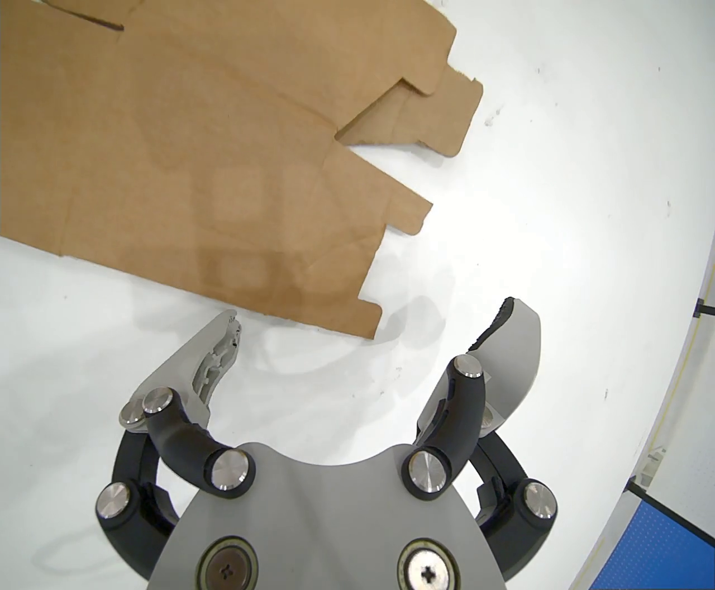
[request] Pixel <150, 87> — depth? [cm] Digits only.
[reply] 9.1
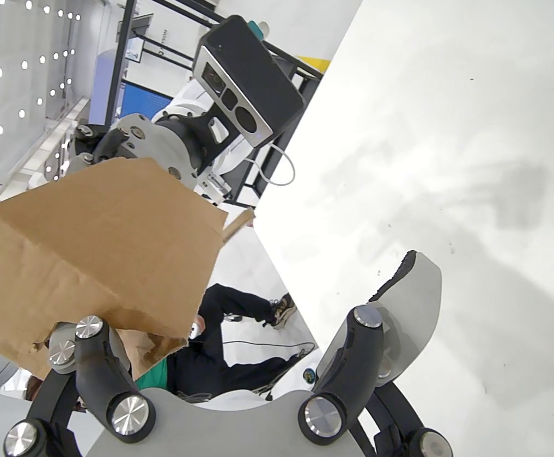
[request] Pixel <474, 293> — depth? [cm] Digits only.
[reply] 29.0
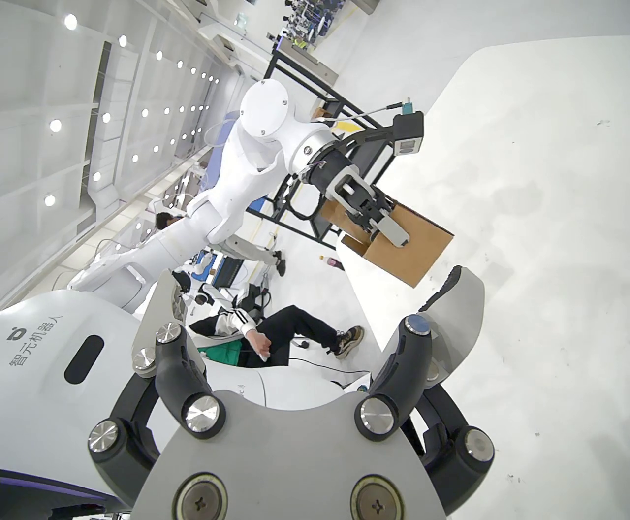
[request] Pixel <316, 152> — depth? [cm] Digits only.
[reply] 29.7
